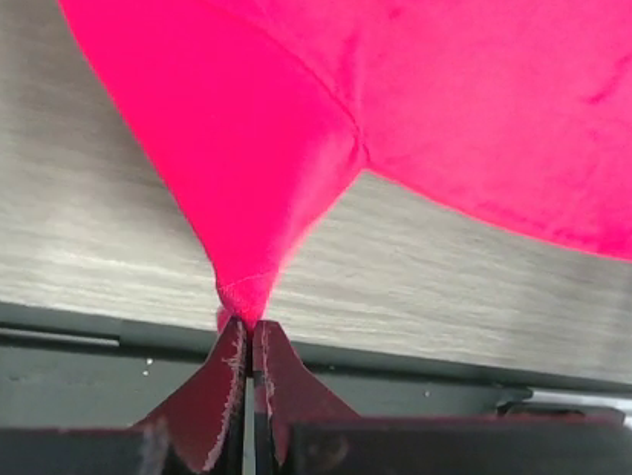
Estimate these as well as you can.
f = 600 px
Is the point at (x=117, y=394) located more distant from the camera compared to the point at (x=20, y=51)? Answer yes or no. Yes
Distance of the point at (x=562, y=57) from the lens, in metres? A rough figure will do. ~0.40 metres
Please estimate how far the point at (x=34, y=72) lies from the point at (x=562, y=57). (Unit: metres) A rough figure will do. ~0.32 metres
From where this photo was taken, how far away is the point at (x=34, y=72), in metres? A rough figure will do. ~0.26 metres
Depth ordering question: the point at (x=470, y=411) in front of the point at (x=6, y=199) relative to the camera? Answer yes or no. No
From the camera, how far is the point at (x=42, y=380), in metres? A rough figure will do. ~0.30 metres
